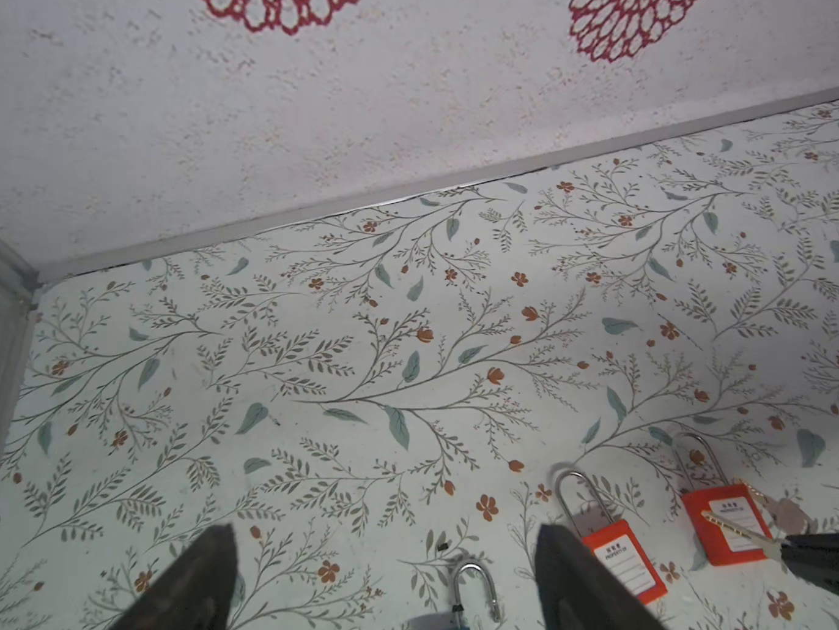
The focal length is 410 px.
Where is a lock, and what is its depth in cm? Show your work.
Location: (728, 501)
Endpoints: (687, 513), (746, 485)
Apparent size = √((746 − 687)² + (513 − 485)²) = 65 px
Real size ≈ 4.6 cm
Depth = focal length × real size / apparent size = 410 × 4.6 / 65 = 29.0 cm
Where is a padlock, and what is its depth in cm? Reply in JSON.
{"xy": [613, 544], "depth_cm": 28.4}
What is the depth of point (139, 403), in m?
0.377
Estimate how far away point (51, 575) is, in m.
0.309
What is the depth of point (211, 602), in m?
0.081
